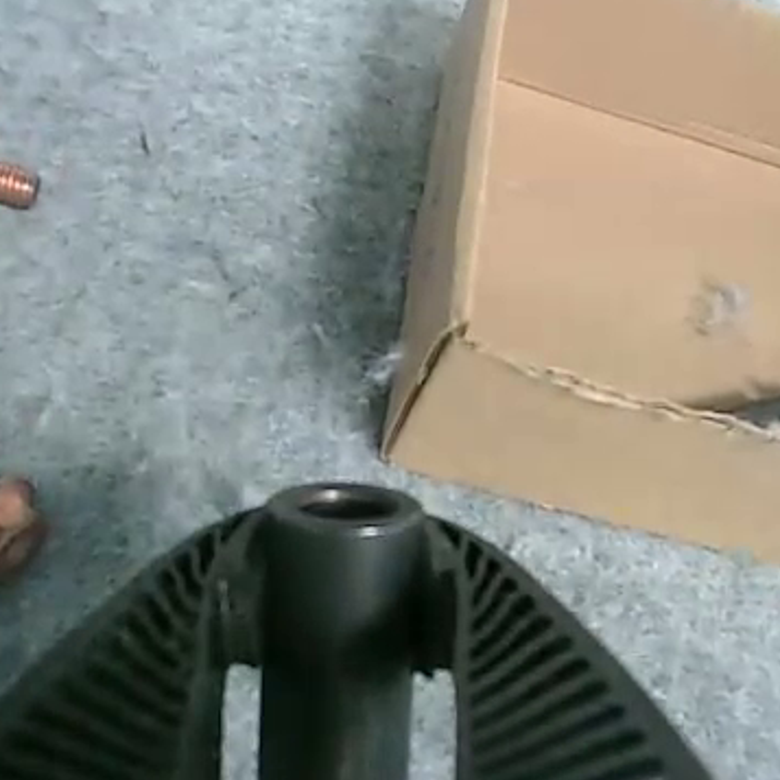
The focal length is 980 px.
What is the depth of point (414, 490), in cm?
21.6
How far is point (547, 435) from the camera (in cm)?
19.8
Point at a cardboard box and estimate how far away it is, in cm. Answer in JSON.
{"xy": [700, 505], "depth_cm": 21.2}
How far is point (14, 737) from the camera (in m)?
0.079
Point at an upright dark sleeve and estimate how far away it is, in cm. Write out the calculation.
Pixel: (337, 654)
Edge pixels: (261, 651), (431, 651)
Size in the image = 431 - 261 = 170 px
Real size ≈ 1.9 cm
Depth = focal length * real size / size in the image = 980 * 1.9 / 170 = 11.0 cm
